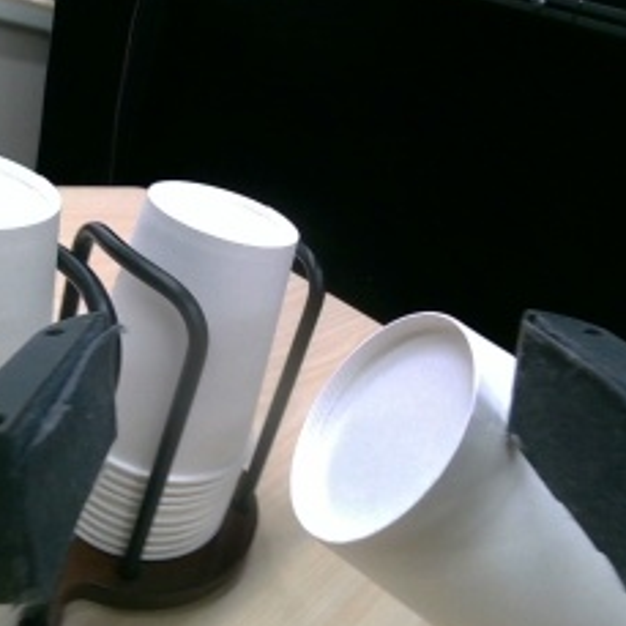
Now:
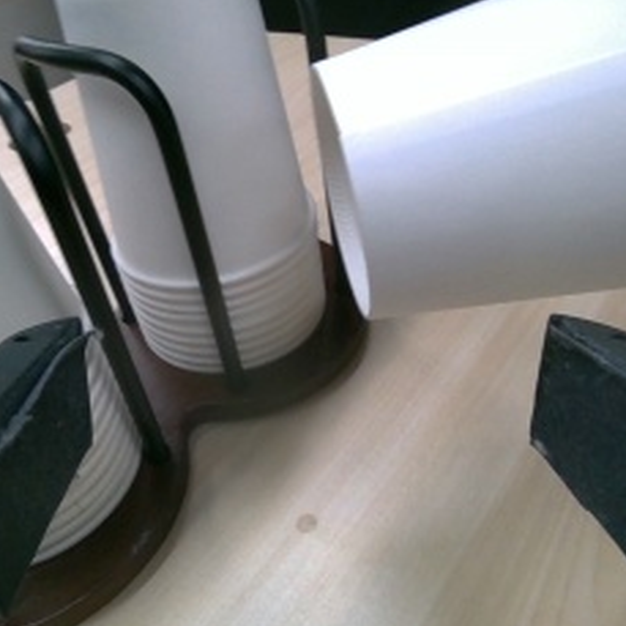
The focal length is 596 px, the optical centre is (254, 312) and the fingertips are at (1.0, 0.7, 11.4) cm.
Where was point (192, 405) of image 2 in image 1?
[79, 580]
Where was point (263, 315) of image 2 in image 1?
[179, 517]
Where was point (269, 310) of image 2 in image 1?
[184, 514]
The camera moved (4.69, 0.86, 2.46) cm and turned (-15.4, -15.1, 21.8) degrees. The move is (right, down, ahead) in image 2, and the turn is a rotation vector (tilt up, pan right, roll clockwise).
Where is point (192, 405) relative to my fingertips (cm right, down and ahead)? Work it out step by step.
Match in image 1: (79, 580)
Lens distortion: small
With the camera's turn undone = (79, 580) rotated by (15.4, 15.1, -21.8) degrees = (317, 416)
Parallax in x = 317 - 192 = 125 px
Pixels from centre = 317 - 254 = 63 px
Depth = (focal length × move right - pixels from centre × move ahead) / parallax = (596 × 4.69 - 63 × 2.46) / 125 = (2795.24 - 154.98) / 125 = 2640.26 / 125 = 21.1 cm
Right of the camera = (x - centre x) × depth / focal length = (192 - 254) × 21.1 / 596 = -2.2 cm
Down from the camera = (y - centre y) × depth / focal length = (405 - 312) × 21.1 / 596 = 3.3 cm
From the fingertips = (right, down, depth) - fingertips = (-2.2, 3.3, 21.1) - (1.0, 0.7, 11.4) = (-3.2, 2.6, 9.7) cm
Between the fingers? no
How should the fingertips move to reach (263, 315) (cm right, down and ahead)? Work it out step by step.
Match in image 1: (179, 517)
Lens distortion: small
With the camera's turn undone = (179, 517) rotated by (15.4, 15.1, -21.8) degrees = (383, 337)
Parallax in x = 383 - 263 = 120 px
Pixels from centre = 383 - 254 = 129 px
Depth = (focal length × move right - pixels from centre × move ahead) / parallax = (596 × 4.69 - 129 × 2.46) / 120 = (2795.24 - 317.34) / 120 = 2477.9 / 120 = 20.6 cm
Right of the camera = (x - centre x) × depth / focal length = (263 - 254) × 20.6 / 596 = 0.3 cm
Down from the camera = (y - centre y) × depth / focal length = (315 - 312) × 20.6 / 596 = 0.1 cm
From the fingertips = (right, down, depth) - fingertips = (0.3, 0.1, 20.6) - (1.0, 0.7, 11.4) = (-0.7, -0.6, 9.2) cm
Between the fingers? no
